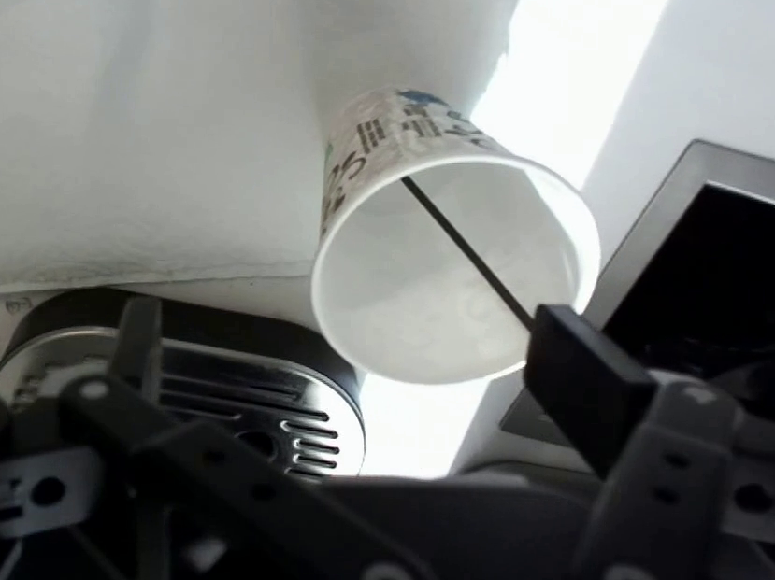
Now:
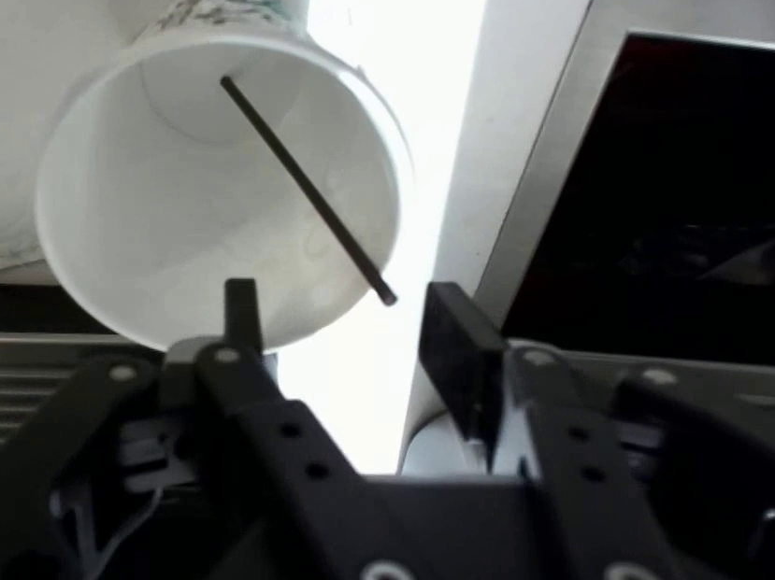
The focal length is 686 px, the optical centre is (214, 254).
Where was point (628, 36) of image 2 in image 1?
[704, 186]
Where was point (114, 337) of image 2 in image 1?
[249, 356]
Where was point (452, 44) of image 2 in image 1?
[570, 167]
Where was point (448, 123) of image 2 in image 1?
hidden
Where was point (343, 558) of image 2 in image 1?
on the gripper
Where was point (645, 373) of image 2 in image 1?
on the gripper
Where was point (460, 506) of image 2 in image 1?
on the gripper
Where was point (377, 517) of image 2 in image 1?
on the gripper
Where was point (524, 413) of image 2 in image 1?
on the gripper
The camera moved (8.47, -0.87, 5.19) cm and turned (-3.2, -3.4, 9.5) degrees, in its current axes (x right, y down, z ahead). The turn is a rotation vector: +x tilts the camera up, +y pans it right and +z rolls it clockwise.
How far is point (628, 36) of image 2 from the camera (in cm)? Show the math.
Match in image 1: (704, 186)
Lens distortion: small
Without the rotation = (704, 186) rotated by (3.2, 3.4, -9.5) degrees = (751, 55)
Disparity in x = 751 - 628 = 123 px
Pixels from centre = 751 - 214 = 537 px
Depth = (focal length · move right - pixels from centre · move ahead) / disparity = (686 · 8.47 - 537 · 5.19) / 123 = (5810.42 - 2787.03) / 123 = 3023.39 / 123 = 24.6 cm
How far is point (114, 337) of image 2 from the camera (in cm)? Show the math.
Match in image 1: (249, 356)
Lens distortion: small
Without the rotation = (249, 356) rotated by (3.2, 3.4, -9.5) degrees = (303, 307)
Disparity in x = 303 - 114 = 189 px
Pixels from centre = 303 - 214 = 89 px
Depth = (focal length · move right - pixels from centre · move ahead) / disparity = (686 · 8.47 - 89 · 5.19) / 189 = (5810.42 - 461.91) / 189 = 5348.51 / 189 = 28.3 cm
